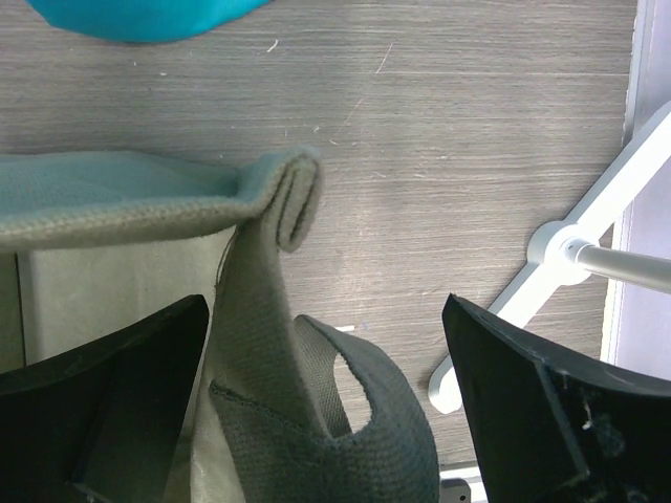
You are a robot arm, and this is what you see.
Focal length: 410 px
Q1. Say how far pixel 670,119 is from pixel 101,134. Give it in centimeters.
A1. My estimate is 49 cm.

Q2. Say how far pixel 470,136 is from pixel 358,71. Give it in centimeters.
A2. My estimate is 11 cm.

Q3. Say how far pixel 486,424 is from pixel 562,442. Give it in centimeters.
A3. My estimate is 4 cm.

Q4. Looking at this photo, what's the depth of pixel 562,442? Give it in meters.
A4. The depth is 0.07 m.

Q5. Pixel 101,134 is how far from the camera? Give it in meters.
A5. 0.32 m, roughly.

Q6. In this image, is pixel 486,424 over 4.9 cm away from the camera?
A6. yes

